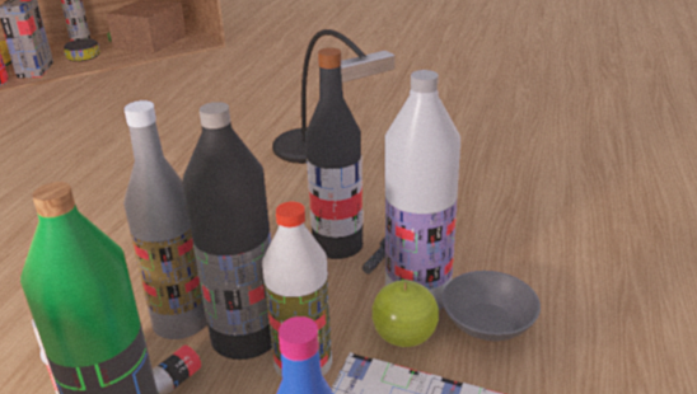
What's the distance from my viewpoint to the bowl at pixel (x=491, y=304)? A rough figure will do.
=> Estimated at 88 centimetres.
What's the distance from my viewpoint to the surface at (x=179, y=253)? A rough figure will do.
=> Estimated at 79 centimetres.
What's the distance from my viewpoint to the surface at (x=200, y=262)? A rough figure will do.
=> Estimated at 76 centimetres.
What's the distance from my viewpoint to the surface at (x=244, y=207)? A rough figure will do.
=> Estimated at 71 centimetres.
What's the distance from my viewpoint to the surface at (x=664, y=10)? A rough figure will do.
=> Estimated at 193 centimetres.
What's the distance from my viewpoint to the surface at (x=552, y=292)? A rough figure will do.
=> Estimated at 90 centimetres.
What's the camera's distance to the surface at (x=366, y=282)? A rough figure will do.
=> Estimated at 93 centimetres.
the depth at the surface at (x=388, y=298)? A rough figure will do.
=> About 80 centimetres.
